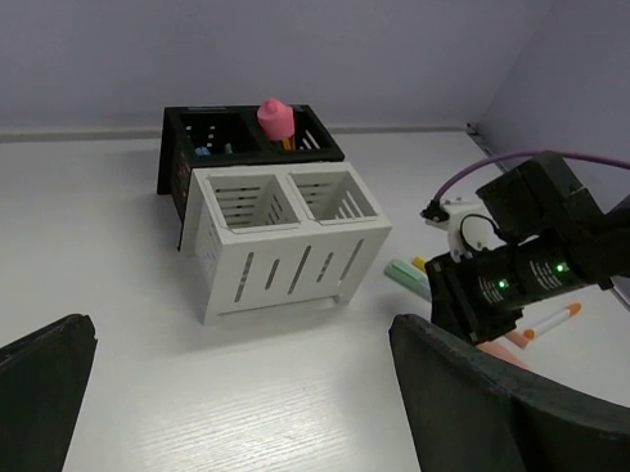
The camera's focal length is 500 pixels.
Question: From end to end, how long is the organizer seen at (x=278, y=234), in cm? Format: JSON
Answer: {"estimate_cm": 23}

Question: Quick one: is the organizer seen at (x=278, y=234) under 6 cm wide? Format: JSON
Answer: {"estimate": false}

Question: Compute the depth of the organizer seen at (x=278, y=234) in camera coordinates. Answer in cm. Format: JSON
Answer: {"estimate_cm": 47}

Question: Along the viewing direction, how far away is the pink-capped marker, in cm? Format: JSON
Answer: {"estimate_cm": 57}

Question: Would you mind estimating how wide the pink-capped marker is, in cm? Format: JSON
Answer: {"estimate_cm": 4}

